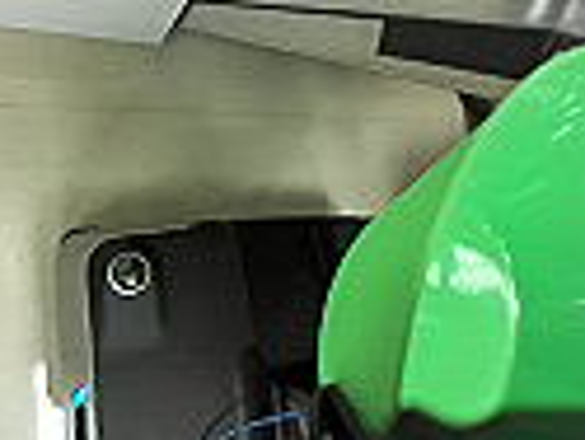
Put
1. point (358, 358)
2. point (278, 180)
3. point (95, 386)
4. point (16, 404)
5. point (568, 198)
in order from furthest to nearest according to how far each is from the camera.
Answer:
point (278, 180) > point (16, 404) > point (95, 386) > point (568, 198) > point (358, 358)

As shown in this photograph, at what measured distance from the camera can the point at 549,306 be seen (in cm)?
19.2

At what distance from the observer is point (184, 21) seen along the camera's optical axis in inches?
29.65

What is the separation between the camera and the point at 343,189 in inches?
46.06

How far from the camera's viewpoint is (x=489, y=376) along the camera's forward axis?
18.9cm

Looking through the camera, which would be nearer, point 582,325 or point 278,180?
point 582,325

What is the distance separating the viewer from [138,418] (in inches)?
20.07

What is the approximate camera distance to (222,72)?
1001mm

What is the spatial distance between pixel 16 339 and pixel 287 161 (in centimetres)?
68.7

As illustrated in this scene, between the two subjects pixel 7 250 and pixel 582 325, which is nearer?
pixel 582 325

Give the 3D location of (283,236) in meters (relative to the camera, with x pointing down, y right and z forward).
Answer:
(0.029, -0.017, 0.748)

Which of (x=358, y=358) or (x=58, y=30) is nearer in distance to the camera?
(x=358, y=358)

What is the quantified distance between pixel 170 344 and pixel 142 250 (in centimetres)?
13.0

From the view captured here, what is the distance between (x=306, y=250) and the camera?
76.2cm

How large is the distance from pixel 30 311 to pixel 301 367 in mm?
489

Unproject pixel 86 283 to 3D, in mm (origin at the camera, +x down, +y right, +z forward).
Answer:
(79, -256, 515)

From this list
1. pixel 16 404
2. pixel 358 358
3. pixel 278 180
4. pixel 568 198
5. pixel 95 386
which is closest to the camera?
pixel 358 358

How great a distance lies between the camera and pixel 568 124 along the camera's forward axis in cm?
15.9

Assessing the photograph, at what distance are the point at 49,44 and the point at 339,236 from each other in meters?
0.667

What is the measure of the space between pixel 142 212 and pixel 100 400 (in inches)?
17.13

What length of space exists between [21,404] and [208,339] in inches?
15.91

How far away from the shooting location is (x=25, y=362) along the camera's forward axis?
718mm

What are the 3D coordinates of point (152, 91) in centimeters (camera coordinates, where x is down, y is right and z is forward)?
(-27.6, -30.1, 89.5)
